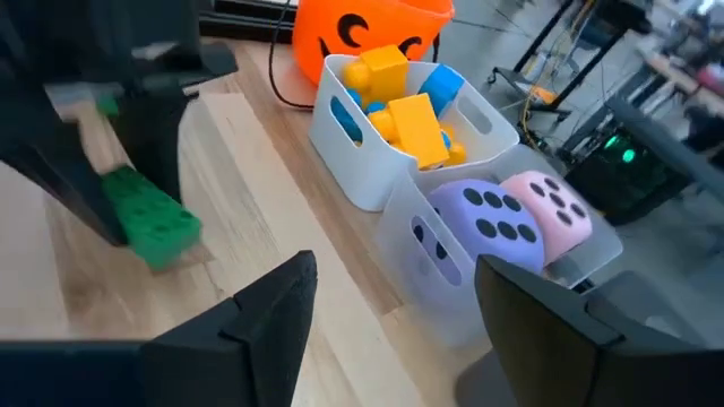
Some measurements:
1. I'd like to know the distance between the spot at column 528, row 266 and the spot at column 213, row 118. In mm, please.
300 millimetres
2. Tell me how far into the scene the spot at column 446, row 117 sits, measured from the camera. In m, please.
0.451 metres
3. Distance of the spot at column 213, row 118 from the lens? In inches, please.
13.6 inches
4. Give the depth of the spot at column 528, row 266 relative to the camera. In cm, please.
26.0 centimetres
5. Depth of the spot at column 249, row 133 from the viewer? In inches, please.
13.9 inches
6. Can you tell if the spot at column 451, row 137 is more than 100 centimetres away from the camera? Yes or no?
No
